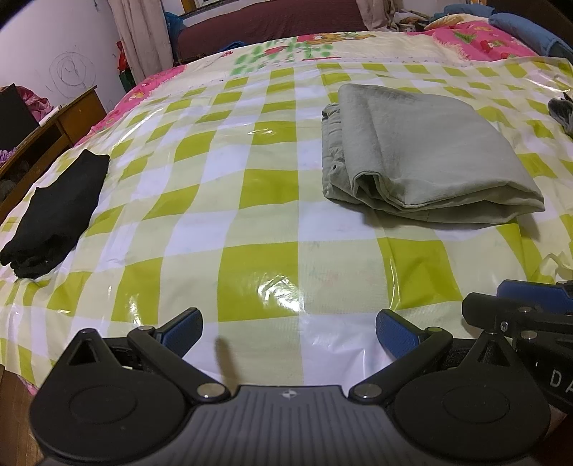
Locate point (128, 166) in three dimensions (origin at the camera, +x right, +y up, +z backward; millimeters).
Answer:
(-258, 130, -367)

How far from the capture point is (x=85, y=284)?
0.217 m

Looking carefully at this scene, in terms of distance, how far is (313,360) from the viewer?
0.457ft

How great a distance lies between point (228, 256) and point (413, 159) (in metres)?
0.183

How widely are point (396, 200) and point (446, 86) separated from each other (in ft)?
1.247

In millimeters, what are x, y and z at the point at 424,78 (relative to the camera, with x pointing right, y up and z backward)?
(295, 358, -431)

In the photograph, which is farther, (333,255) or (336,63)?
(336,63)

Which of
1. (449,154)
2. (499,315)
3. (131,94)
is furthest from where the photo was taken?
(131,94)

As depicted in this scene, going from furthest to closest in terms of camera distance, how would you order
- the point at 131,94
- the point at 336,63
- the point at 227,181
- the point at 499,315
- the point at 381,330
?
the point at 131,94, the point at 336,63, the point at 227,181, the point at 381,330, the point at 499,315

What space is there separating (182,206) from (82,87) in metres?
2.246

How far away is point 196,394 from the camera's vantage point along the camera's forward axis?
0.057 meters

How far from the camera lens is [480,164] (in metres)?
0.175

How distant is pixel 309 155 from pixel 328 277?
161 mm

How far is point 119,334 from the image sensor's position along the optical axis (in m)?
0.176

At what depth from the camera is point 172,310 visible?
179mm

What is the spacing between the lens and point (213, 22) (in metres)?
1.554

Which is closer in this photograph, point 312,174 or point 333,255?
point 333,255

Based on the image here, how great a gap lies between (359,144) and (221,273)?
0.138m

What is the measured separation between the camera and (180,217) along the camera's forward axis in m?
0.239

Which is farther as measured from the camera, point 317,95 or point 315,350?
point 317,95

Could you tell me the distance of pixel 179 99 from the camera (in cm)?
52.3

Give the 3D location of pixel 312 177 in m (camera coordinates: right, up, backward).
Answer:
(0.024, 0.065, -0.247)

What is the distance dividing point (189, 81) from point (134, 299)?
745mm
